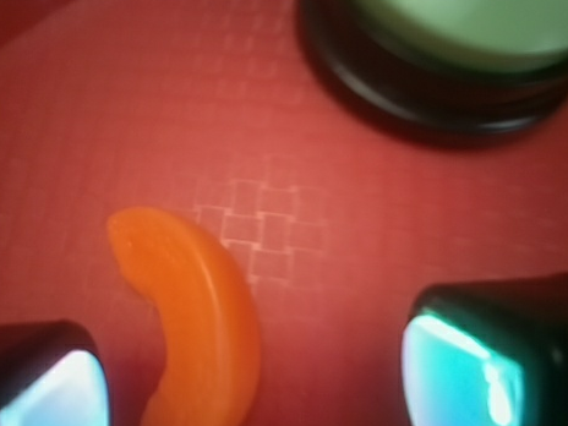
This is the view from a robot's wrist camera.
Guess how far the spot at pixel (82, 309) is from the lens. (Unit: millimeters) 99 mm.
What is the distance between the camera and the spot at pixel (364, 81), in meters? 0.111 m.
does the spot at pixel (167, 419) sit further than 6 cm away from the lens Yes.
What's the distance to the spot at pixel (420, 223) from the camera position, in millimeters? 111 mm.
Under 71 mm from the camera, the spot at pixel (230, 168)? No.
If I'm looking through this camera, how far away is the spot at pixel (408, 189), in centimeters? 11.4 cm.
